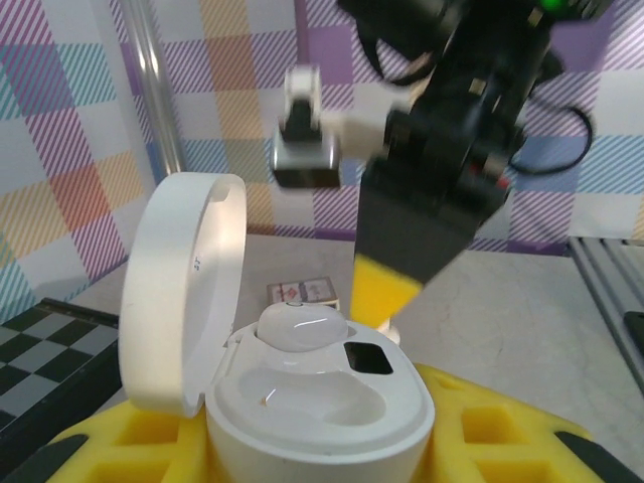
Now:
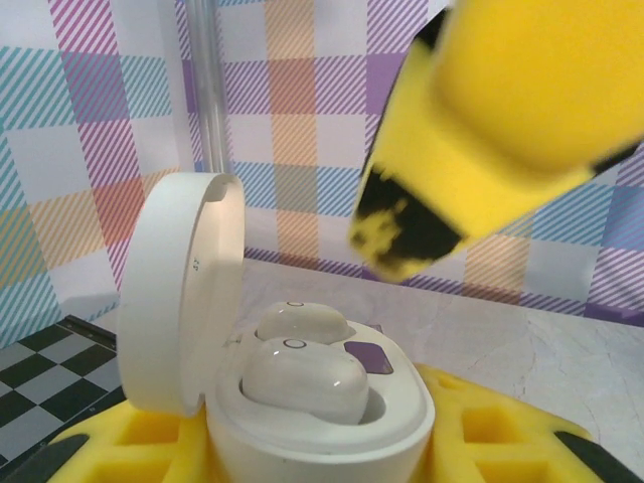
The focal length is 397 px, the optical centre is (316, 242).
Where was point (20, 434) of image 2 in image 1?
[22, 396]
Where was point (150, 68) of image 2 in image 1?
[89, 55]
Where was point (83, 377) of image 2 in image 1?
[68, 347]
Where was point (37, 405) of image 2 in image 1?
[32, 373]
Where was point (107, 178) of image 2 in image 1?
[61, 167]
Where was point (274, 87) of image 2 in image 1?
[214, 64]
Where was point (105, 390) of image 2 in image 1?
[90, 355]
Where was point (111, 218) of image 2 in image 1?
[70, 205]
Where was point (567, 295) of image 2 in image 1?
[491, 235]
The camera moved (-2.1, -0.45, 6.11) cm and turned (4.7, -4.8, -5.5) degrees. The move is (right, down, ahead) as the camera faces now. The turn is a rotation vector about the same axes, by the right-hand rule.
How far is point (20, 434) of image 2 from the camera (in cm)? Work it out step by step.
Same point in image 1: (22, 396)
Lens distortion: small
With the camera's turn undone = (22, 396) rotated by (-4.7, 4.8, 5.5) degrees = (48, 397)
Parallax in y = 397 - 434 = -37 px
Pixels from centre = 397 - 242 = 155 px
Depth = (focal length × move down - pixels from centre × move ahead) / parallax = (397 × (-0.45) - 155 × 6.11) / (-37) = (-178.65 - 947.05) / (-37) = -1125.7 / (-37) = 30.4 cm
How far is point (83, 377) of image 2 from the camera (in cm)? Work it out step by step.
Same point in image 1: (68, 347)
Lens distortion: small
With the camera's turn undone = (68, 347) rotated by (-4.7, 4.8, 5.5) degrees = (97, 354)
Parallax in y = 354 - 377 = -23 px
Pixels from centre = 354 - 242 = 112 px
Depth = (focal length × move down - pixels from centre × move ahead) / parallax = (397 × (-0.45) - 112 × 6.11) / (-23) = (-178.65 - 684.32) / (-23) = -862.97 / (-23) = 37.5 cm
